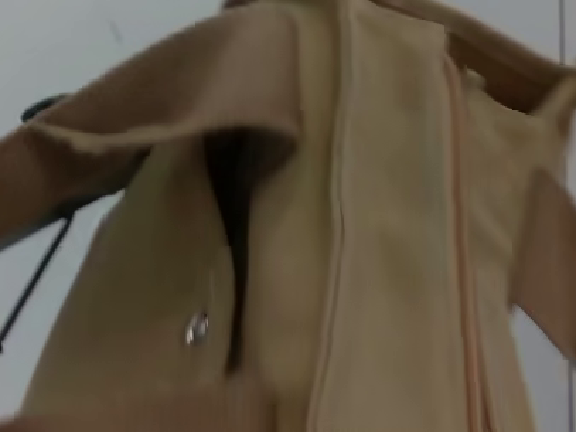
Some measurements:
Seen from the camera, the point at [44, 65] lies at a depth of 76.2 centimetres.
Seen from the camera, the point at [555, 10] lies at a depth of 62.1 centimetres.
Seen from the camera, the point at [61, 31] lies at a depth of 77.0 centimetres.
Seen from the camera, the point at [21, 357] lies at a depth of 77.0 centimetres.
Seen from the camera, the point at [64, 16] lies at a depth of 77.1 centimetres.
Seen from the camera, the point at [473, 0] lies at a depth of 67.0 centimetres.
